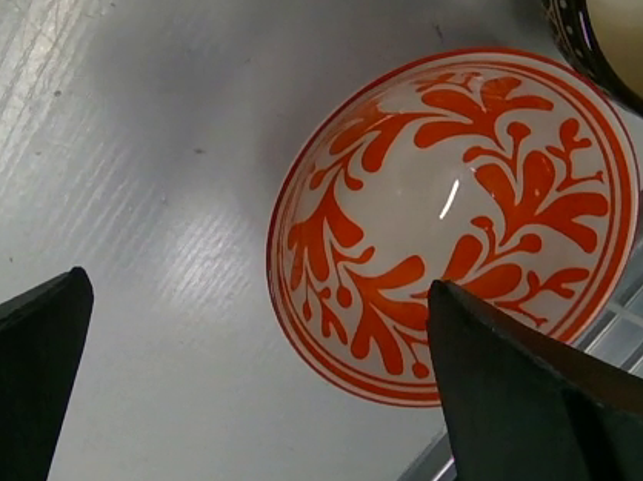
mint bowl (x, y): not found
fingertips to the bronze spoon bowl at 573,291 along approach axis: no bronze spoon bowl visible
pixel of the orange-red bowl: 451,222
